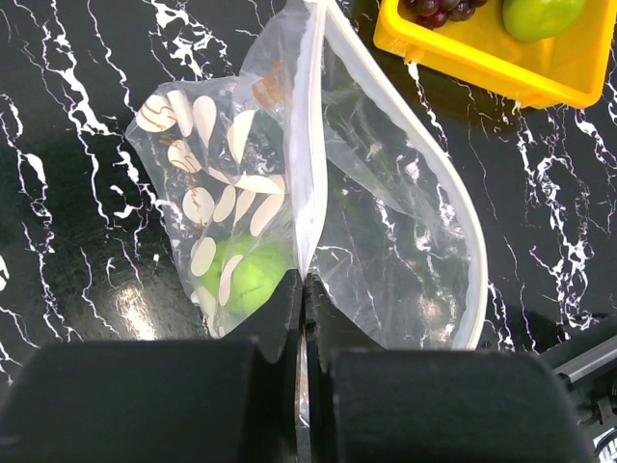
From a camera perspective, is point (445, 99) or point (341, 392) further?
point (445, 99)

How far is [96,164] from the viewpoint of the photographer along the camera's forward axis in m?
0.323

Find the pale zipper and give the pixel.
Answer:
(469, 216)

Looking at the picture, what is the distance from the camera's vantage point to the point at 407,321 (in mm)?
400

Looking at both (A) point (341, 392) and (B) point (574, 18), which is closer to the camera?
(A) point (341, 392)

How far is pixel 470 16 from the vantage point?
370 millimetres

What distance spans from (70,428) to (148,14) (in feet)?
1.283

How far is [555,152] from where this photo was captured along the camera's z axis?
1.458 ft

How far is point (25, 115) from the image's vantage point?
1.016 feet

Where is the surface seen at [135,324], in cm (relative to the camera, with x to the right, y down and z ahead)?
(-15.5, 7.9, 33.2)

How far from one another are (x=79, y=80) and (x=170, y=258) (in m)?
0.171

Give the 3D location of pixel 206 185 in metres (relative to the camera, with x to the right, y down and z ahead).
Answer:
(-0.093, -0.045, 0.340)

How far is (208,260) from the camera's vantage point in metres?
0.337

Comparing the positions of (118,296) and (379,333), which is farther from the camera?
(379,333)

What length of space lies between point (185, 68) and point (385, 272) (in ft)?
0.905

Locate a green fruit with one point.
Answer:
(245, 281)

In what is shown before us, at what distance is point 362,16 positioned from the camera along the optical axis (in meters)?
0.383

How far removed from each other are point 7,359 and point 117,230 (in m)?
0.136

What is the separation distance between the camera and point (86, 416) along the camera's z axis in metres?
0.031
